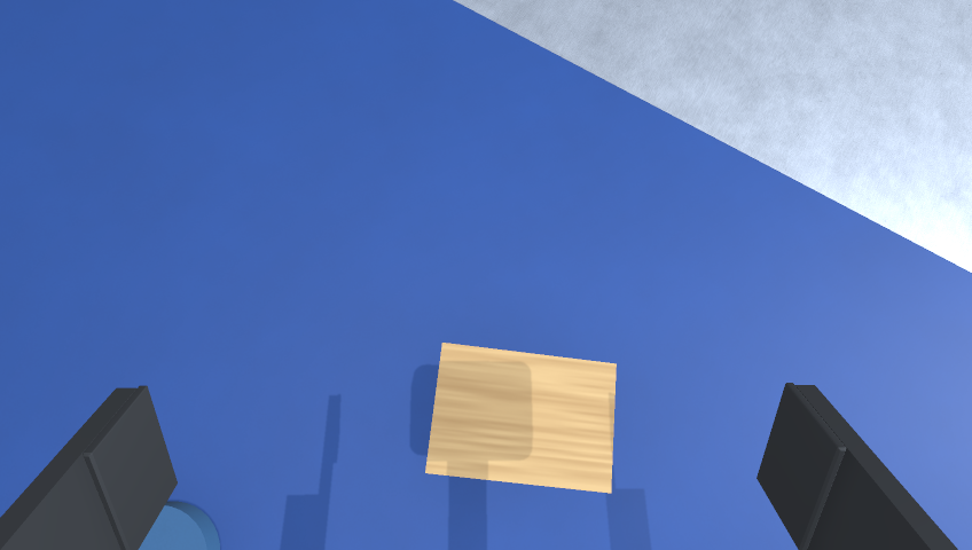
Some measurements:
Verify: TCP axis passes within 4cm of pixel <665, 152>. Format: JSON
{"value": false}
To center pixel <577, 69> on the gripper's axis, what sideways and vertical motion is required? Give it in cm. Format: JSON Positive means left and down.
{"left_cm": -5.8, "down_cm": -3.0}
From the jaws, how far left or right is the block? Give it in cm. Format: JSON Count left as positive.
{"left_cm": -2.0}
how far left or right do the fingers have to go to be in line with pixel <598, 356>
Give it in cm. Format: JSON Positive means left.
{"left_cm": -5.8}
